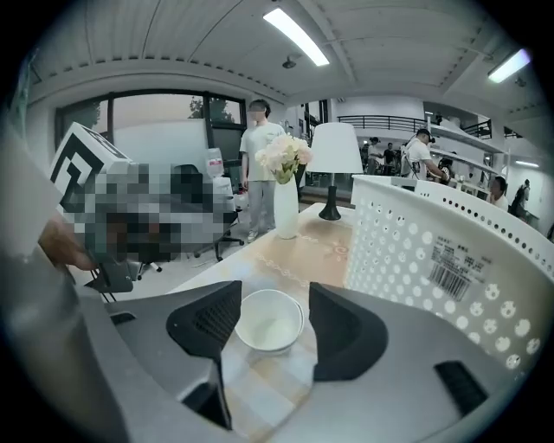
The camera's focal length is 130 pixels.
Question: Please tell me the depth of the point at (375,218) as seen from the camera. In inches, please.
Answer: The camera is 5.3 inches from the point at (375,218).

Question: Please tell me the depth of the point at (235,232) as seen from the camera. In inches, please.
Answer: The camera is 82.2 inches from the point at (235,232).

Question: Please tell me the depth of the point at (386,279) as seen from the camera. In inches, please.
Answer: The camera is 4.6 inches from the point at (386,279).

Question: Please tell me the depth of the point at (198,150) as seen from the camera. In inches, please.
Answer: The camera is 81.2 inches from the point at (198,150).

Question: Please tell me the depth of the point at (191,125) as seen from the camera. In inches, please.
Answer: The camera is 71.7 inches from the point at (191,125).

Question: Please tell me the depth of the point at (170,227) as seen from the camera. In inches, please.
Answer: The camera is 3.8 inches from the point at (170,227).

